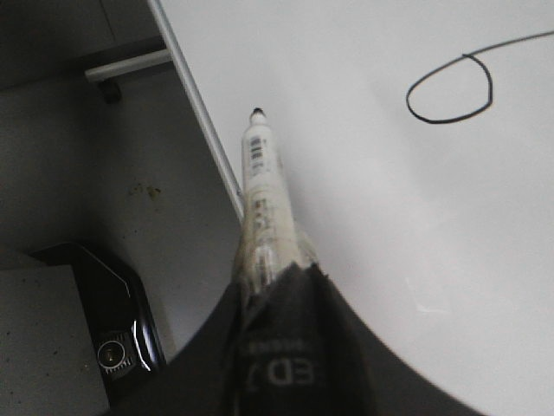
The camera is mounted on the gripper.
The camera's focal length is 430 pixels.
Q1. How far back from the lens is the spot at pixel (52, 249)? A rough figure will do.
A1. 36 inches

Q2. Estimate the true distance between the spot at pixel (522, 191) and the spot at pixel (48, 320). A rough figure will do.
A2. 28 inches

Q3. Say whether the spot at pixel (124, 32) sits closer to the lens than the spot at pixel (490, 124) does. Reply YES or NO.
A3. NO

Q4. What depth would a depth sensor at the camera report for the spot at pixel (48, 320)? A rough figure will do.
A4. 27 inches

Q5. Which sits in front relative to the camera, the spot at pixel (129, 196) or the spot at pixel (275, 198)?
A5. The spot at pixel (275, 198)

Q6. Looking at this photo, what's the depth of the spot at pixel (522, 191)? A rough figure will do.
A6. 9 inches

